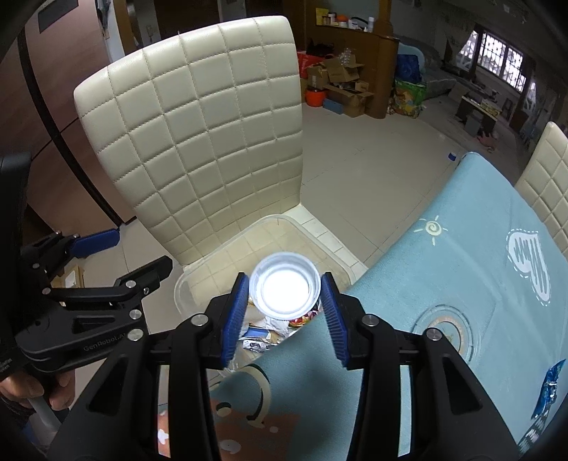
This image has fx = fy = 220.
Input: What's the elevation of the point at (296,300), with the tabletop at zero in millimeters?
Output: 71
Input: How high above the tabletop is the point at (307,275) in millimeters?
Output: 73
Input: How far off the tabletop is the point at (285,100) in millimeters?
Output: 41
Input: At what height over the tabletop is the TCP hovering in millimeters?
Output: 66
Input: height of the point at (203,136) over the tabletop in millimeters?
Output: 22
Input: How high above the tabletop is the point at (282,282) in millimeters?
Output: 72
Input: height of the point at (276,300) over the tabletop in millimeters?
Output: 71
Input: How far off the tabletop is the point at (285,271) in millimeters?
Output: 74
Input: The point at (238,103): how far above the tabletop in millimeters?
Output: 60
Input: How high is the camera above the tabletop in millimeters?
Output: 192
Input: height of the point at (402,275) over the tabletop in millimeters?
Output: 0
